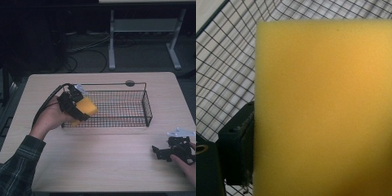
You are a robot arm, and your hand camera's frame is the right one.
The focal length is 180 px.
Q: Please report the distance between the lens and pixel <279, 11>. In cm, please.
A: About 25.6 cm from the camera.
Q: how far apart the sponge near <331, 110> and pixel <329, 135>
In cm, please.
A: My estimate is 1.0 cm.
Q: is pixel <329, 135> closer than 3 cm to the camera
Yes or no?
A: no
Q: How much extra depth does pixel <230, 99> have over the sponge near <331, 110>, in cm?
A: Around 17.1 cm, I think.
